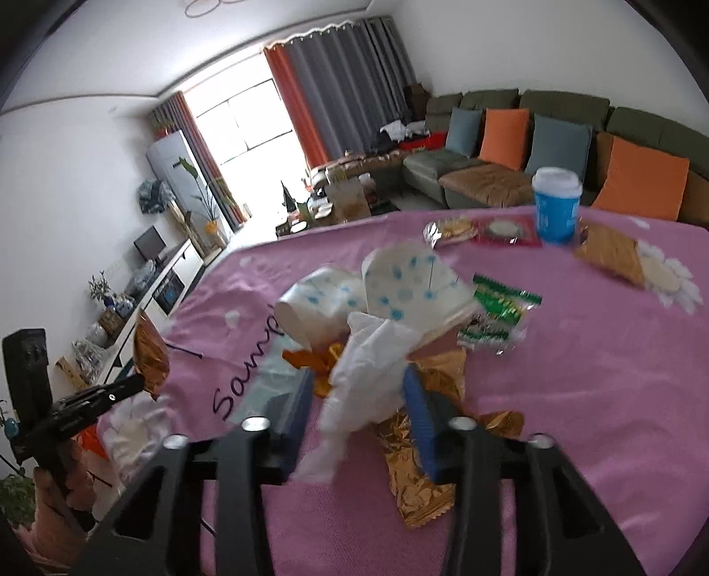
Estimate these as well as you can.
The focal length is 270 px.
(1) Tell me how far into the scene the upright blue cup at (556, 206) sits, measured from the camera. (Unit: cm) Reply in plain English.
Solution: Measured from the camera, the upright blue cup at (556, 206) is 21 centimetres away.
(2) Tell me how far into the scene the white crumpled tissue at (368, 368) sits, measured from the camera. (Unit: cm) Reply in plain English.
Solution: Measured from the camera, the white crumpled tissue at (368, 368) is 12 centimetres away.
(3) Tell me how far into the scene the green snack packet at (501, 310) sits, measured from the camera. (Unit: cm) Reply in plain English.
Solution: Measured from the camera, the green snack packet at (501, 310) is 17 centimetres away.
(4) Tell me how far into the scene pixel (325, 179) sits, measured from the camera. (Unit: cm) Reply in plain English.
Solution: Measured from the camera, pixel (325, 179) is 213 centimetres away.
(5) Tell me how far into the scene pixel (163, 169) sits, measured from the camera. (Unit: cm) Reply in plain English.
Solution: Measured from the camera, pixel (163, 169) is 242 centimetres away.
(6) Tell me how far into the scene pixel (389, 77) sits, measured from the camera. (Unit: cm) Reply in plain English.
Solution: Measured from the camera, pixel (389, 77) is 266 centimetres away.
